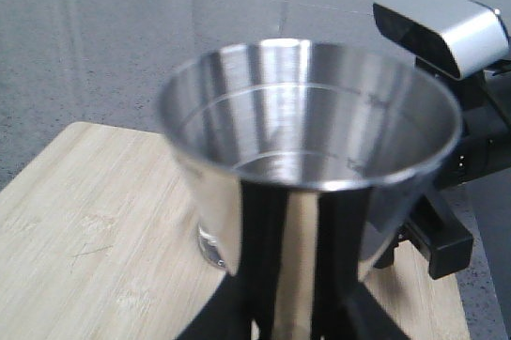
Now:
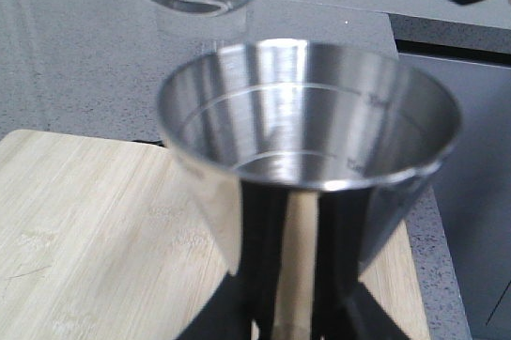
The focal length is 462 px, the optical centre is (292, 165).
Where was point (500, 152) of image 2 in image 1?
out of view
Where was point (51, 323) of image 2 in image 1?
[115, 297]
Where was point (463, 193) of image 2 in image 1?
[491, 204]
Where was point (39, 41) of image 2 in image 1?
[91, 41]
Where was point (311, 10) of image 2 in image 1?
[346, 18]
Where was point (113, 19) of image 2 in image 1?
[158, 22]
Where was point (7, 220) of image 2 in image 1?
[72, 203]
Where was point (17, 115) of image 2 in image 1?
[73, 109]
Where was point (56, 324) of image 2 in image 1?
[120, 298]
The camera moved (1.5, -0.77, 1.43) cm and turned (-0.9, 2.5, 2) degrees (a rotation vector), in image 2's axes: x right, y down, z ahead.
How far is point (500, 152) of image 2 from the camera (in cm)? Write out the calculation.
Match in image 1: out of view, so can't triangulate
Estimated depth ~ 85.2 cm
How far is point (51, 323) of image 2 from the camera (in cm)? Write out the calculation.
Match in image 1: (115, 297)
Lens distortion: small
Corrected for the turn = (115, 297) rotated by (0.9, -2.5, -2) degrees = (97, 298)
Parallax in x = 97 - 51 = 46 px
Pixels from centre = 97 - 292 = -195 px
Depth = (focal length * move right - pixels from centre * move ahead) / parallax = (462 * 1.5 - (-195) * 1.43) / 46 = (693 - (-278.85)) / 46 = 971.85 / 46 = 21.1 cm
